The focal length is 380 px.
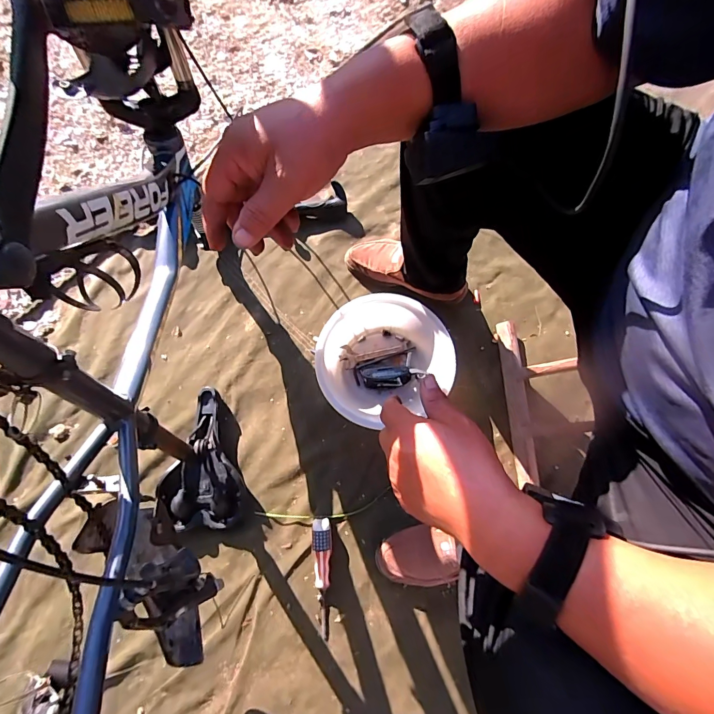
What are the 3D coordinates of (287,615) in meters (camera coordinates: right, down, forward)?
(-0.118, 0.439, 0.646)

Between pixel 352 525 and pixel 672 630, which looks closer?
pixel 672 630

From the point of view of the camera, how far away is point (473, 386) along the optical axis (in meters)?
0.76

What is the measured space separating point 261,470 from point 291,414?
11.4cm

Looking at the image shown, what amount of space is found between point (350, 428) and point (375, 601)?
0.30m

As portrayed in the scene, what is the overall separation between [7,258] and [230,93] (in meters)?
0.96

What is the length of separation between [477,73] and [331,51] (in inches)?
36.28

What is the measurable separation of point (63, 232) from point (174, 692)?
0.70 metres

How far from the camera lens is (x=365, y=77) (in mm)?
261

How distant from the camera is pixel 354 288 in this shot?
0.81 m

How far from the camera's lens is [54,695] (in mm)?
382

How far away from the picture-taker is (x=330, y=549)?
0.65 m

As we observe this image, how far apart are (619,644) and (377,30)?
127.5cm

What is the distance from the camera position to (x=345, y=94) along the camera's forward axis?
0.26 m

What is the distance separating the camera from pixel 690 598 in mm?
213

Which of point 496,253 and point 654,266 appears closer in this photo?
point 654,266

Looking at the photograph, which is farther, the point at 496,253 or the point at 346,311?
the point at 496,253

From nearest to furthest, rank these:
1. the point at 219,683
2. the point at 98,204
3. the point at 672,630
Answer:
the point at 672,630 < the point at 98,204 < the point at 219,683

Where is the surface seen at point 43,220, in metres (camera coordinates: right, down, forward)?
(-0.268, -0.116, 0.325)

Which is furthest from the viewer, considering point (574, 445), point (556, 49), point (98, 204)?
point (574, 445)

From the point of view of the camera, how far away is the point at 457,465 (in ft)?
0.91

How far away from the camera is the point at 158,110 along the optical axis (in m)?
0.58

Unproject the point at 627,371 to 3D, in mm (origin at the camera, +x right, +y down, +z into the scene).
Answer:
(215, 11, 303)
